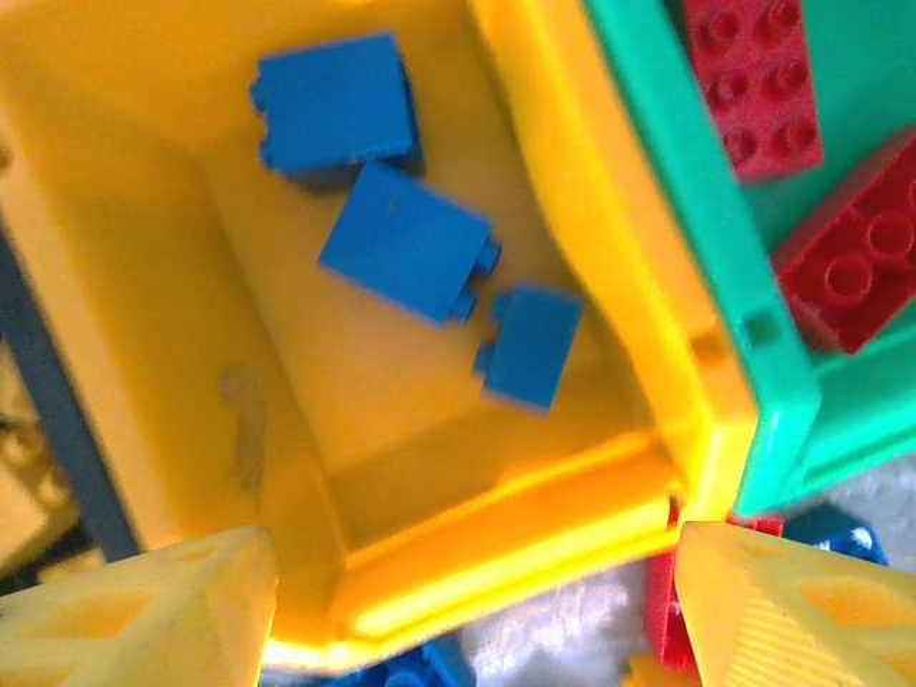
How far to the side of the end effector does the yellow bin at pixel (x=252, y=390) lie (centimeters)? left: 6.2
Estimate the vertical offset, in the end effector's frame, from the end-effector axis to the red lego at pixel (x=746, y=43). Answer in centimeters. up: 8.1
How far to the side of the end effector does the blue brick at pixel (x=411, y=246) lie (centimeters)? left: 1.7
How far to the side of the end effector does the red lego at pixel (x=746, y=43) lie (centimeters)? right: 7.6
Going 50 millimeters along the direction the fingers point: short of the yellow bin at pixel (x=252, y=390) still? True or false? true
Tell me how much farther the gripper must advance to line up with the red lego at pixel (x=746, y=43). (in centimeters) 10.8
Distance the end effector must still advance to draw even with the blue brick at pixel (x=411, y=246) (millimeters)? 78
